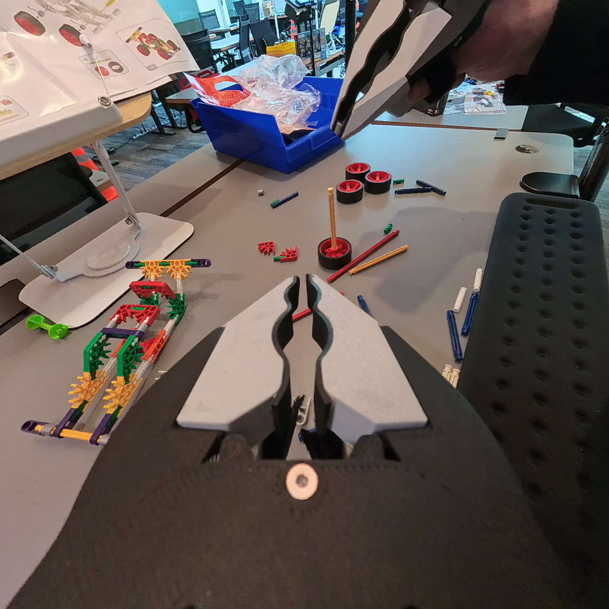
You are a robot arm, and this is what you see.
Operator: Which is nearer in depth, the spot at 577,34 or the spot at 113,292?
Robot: When the spot at 577,34 and the spot at 113,292 are compared by distance to the camera, the closer is the spot at 577,34.
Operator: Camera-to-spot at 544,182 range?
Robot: From the lens, the spot at 544,182 is about 0.377 metres away.
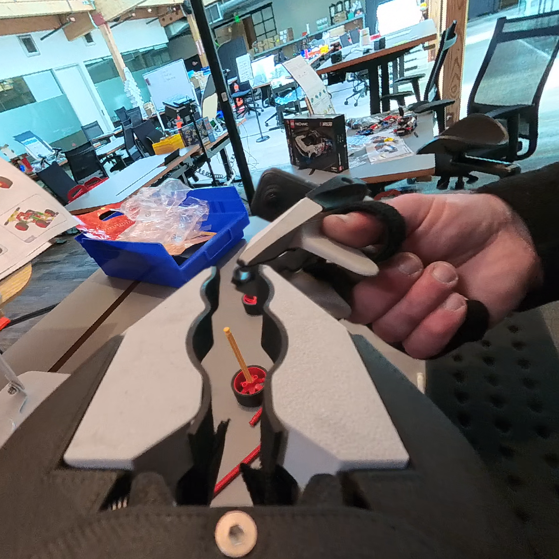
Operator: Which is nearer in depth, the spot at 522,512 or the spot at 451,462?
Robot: When the spot at 522,512 and the spot at 451,462 are compared by distance to the camera, the closer is the spot at 451,462.
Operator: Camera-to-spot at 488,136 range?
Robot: From the lens, the spot at 488,136 is about 0.564 metres away.
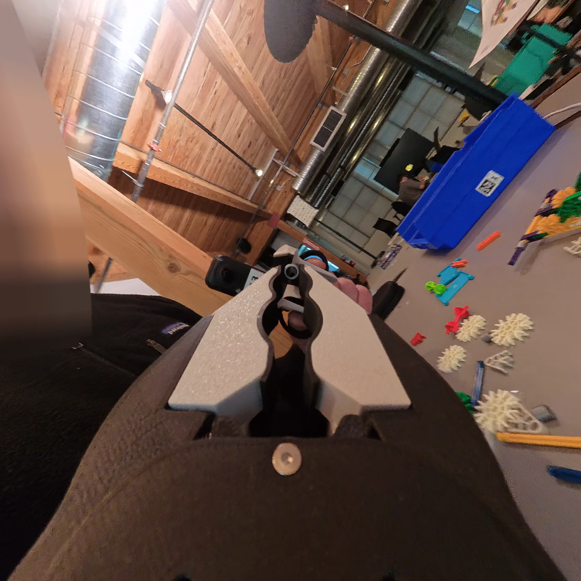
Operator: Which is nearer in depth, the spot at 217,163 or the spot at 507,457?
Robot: When the spot at 217,163 and the spot at 507,457 are compared by distance to the camera, the closer is the spot at 507,457.
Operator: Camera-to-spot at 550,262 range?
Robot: From the lens, the spot at 550,262 is about 0.265 metres away.
